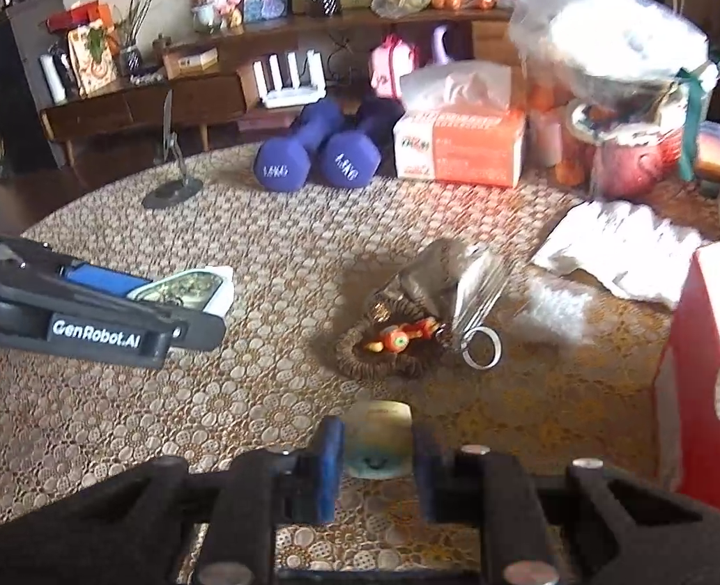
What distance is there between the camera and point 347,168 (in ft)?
1.788

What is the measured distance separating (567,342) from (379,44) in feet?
5.807

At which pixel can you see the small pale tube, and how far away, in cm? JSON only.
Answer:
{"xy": [379, 444], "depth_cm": 12.9}

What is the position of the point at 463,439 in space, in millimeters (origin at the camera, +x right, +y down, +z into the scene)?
(62, 89, 300)

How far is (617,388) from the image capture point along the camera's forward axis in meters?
0.310

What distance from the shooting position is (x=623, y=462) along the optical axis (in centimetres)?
26.7

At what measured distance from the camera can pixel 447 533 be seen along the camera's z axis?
0.254 meters

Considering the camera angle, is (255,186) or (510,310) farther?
(255,186)

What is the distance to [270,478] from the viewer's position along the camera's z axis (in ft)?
0.280

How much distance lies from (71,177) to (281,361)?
2318mm

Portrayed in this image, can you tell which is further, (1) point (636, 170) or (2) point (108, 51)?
(2) point (108, 51)

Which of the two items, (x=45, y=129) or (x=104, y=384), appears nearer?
(x=104, y=384)

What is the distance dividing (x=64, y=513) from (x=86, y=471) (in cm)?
30.1

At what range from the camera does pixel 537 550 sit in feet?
0.196

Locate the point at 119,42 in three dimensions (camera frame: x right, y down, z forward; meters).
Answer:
(-1.165, -1.203, 2.102)

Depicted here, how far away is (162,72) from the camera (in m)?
1.897

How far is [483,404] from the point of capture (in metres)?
0.320

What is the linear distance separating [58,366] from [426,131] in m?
0.424
